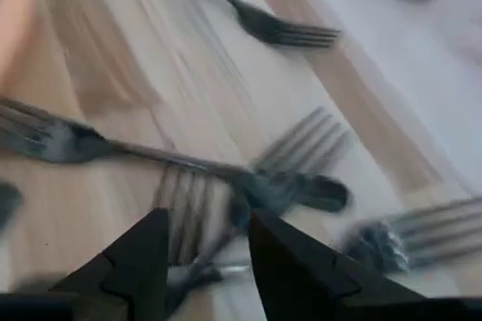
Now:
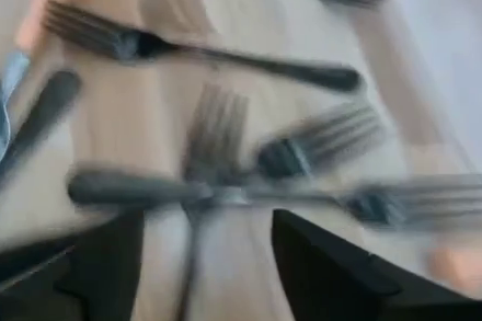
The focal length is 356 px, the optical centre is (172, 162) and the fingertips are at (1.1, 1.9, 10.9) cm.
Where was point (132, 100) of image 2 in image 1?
[79, 205]
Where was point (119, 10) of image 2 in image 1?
[53, 98]
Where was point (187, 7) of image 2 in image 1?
[128, 80]
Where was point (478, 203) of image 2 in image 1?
out of view
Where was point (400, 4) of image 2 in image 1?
[356, 38]
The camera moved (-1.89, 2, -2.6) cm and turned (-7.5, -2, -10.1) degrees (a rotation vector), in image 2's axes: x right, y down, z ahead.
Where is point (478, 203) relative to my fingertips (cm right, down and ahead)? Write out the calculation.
Same point in image 1: out of view, so can't triangulate
Depth by eye ≈ 19.8 cm
Right of the camera ≈ 17.3 cm
Down from the camera ≈ 2.3 cm
From the fingertips = (right, down, depth) − fingertips = (17.3, 2.3, 19.8) − (1.1, 1.9, 10.9) = (16.2, 0.4, 8.9) cm
Would closing now pinch that exact spot? no
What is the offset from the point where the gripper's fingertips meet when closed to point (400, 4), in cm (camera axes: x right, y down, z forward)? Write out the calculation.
Same point in image 1: (356, 38)
Lens distortion: small, but the parallax is too slight for a reliable depth
Depth by eye ≈ 23.7 cm
Right of the camera ≈ 15.4 cm
Down from the camera ≈ -10.7 cm
From the fingertips = (right, down, depth) − fingertips = (15.4, -10.7, 23.7) − (1.1, 1.9, 10.9) = (14.3, -12.6, 12.8) cm
Would closing now pinch that exact spot? no
